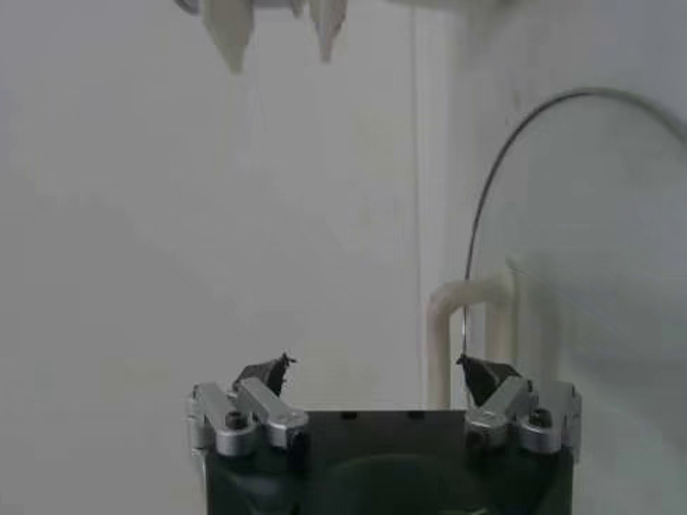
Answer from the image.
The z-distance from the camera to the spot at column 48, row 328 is 21.7 inches.
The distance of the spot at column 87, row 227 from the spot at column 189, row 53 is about 9.8 inches.
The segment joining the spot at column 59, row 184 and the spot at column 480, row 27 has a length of 19.7 inches.
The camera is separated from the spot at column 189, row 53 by 22.7 inches.
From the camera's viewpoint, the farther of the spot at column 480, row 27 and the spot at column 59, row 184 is the spot at column 59, row 184.
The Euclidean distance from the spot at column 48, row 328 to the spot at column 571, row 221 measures 22.6 inches.
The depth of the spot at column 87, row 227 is 22.0 inches.
